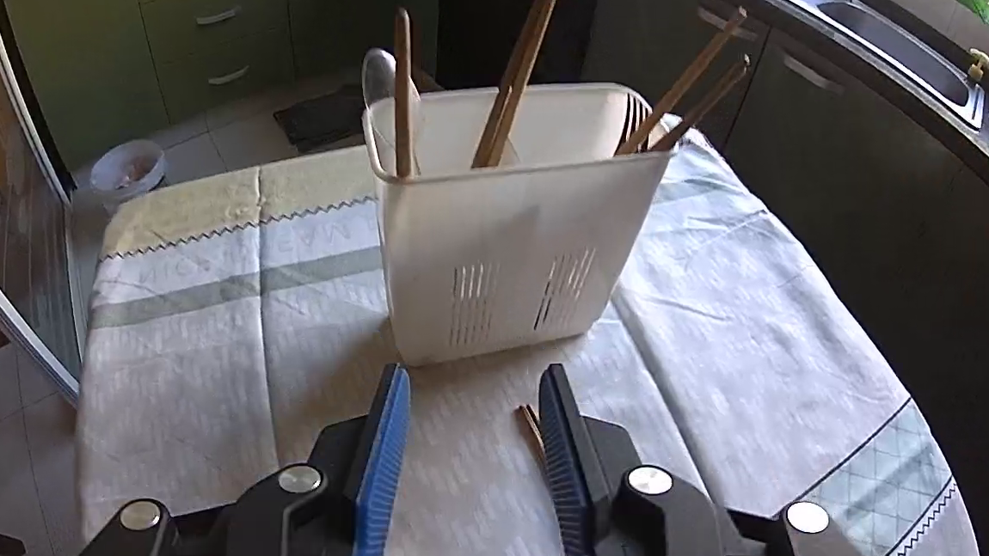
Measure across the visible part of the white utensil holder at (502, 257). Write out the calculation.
True span ≈ 13.4 cm
Opposite edges: (380, 235), (652, 196)
Apparent span = √((652 − 380)² + (235 − 196)²) = 275 px
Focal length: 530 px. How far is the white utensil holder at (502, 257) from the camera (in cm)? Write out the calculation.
Distance = focal length × true span / apparent span = 530 × 13.4 / 275 = 25.8 cm
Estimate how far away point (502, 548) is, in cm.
25.3
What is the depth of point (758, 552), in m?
0.06
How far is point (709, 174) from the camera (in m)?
0.49
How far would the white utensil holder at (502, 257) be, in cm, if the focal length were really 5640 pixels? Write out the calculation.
Distance = focal length × true span / apparent span = 5640 × 13.4 / 275 = 274.8 cm
